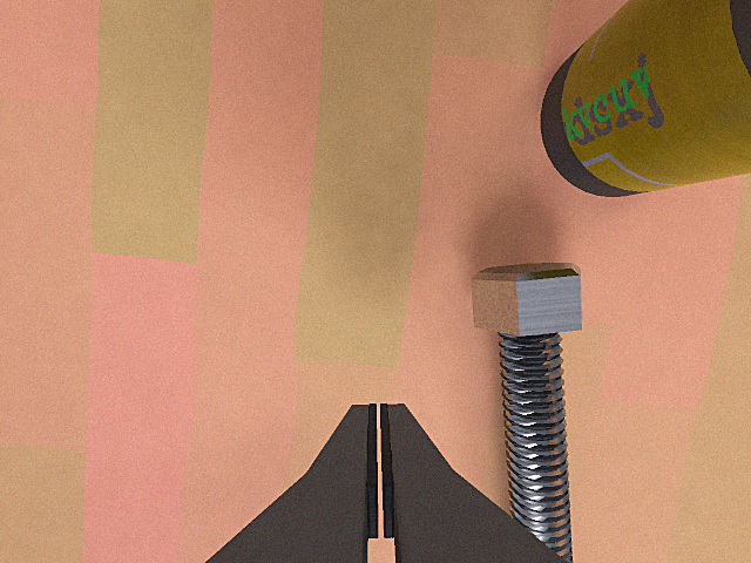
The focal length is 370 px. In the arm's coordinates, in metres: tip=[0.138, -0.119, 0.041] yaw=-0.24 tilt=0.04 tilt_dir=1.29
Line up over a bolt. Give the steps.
Bolt: at (534, 386)
Going straight down, the gripper lands at: (377, 373)
Error right in the picture ≈ 0.049 m
Error up in the picture ≈ 0.003 m
Picture right, in the arm's axes = (cos(yaw), sin(yaw)) = (cos(-0.24), sin(-0.24)) = (0.971, -0.238)
Picture up, in the arm's axes = (-sin(yaw), cos(yaw)) = (0.238, 0.971)
Move = error right × picture right + error up × picture up = 0.049 × (0.971, -0.238) + 0.003 × (0.238, 0.971) = (0.048, -0.009) m
New position = tip + move = (0.138, -0.119) + (0.048, -0.009) = (0.186, -0.128) m
Length of the move = √(0.048² + (-0.009)²) = 0.049 m
Lined up already (within 0.02 m)? 0.049 ≥ 0.02, so no
